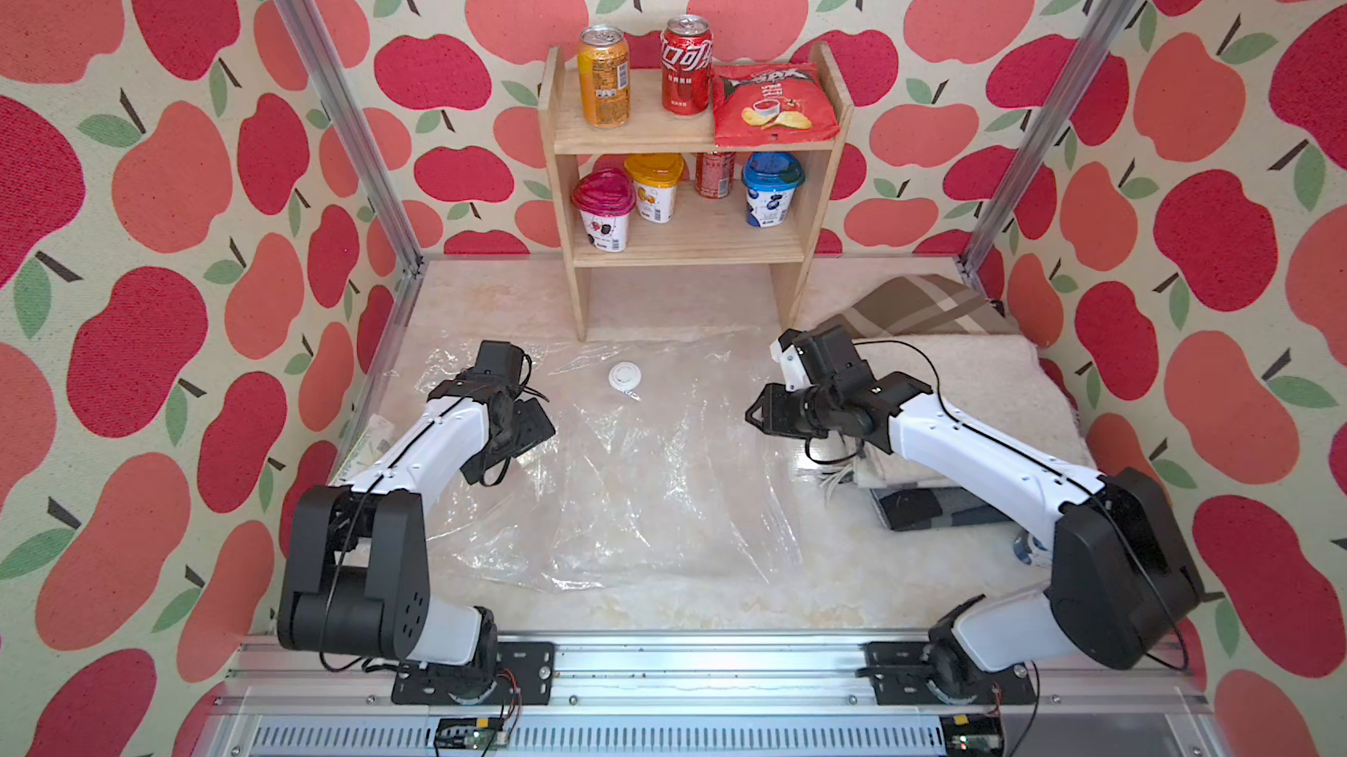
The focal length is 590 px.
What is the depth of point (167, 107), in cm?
64.2
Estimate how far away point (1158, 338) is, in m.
0.795
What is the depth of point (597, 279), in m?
1.201
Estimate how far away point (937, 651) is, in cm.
66.9
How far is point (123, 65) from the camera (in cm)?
59.2
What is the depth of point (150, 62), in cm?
62.1
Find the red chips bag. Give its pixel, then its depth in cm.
(752, 105), 76.2 cm
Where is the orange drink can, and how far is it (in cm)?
(603, 50), 71.4 cm
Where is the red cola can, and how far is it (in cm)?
(686, 45), 73.1 cm
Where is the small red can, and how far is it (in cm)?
(715, 173), 98.0 cm
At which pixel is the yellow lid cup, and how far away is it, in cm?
(655, 178), 92.4 cm
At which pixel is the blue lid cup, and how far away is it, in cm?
(771, 180), 91.4 cm
